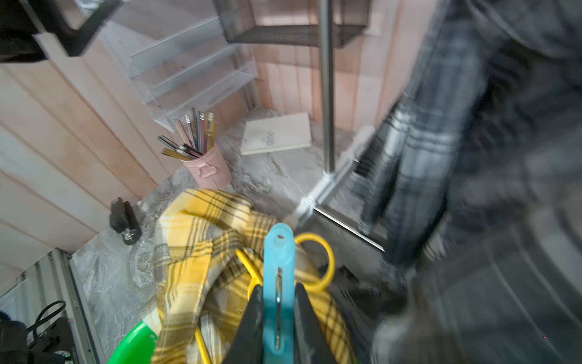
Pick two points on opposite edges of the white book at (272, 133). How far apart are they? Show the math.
Real size: about 21.7 cm
Edge pixels: (243, 138), (310, 129)
Size in pixels = sqrt((310 - 243)^2 + (138 - 129)^2) = 68 px
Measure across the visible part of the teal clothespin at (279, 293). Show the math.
Real size: about 1.1 cm
Edge pixels: (263, 293), (294, 293)
Size in pixels = 294 - 263 = 31 px
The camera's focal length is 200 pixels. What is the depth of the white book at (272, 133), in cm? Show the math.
Depth = focal length * real size / size in pixels = 200 * 21.7 / 68 = 63.8 cm
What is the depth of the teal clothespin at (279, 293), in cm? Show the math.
Depth = focal length * real size / size in pixels = 200 * 1.1 / 31 = 7.1 cm
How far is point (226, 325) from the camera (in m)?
0.258
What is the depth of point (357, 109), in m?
0.594
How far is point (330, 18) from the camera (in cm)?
25.0
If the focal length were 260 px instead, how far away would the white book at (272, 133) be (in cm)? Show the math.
Depth = focal length * real size / size in pixels = 260 * 21.7 / 68 = 83.0 cm
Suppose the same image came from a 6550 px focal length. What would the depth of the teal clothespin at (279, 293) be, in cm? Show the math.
Depth = focal length * real size / size in pixels = 6550 * 1.1 / 31 = 232.4 cm
